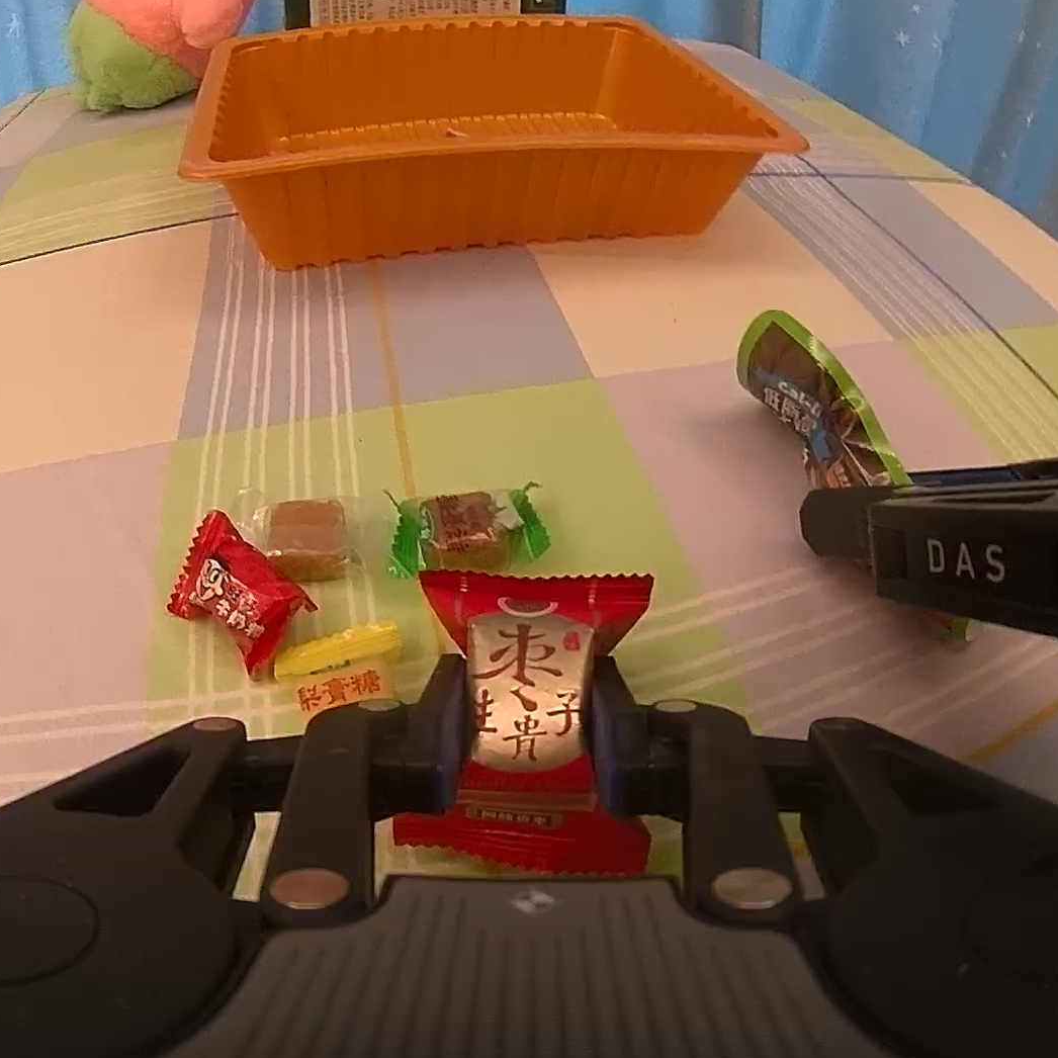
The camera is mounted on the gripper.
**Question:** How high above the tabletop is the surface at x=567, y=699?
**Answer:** It's 4.1 cm up.

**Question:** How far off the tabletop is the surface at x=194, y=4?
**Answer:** It's 8.4 cm up.

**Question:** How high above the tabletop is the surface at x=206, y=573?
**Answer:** It's 1.9 cm up.

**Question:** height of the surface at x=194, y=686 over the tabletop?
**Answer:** It's 0.0 cm up.

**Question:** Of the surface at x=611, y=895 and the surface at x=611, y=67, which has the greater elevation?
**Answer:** It's the surface at x=611, y=895.

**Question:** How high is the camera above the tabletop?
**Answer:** It's 16.5 cm up.

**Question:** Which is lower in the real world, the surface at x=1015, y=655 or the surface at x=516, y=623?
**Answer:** The surface at x=1015, y=655 is lower.

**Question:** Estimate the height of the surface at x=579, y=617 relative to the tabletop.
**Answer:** It's 4.0 cm up.

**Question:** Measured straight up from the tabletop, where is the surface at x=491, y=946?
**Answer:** It's 10.1 cm up.

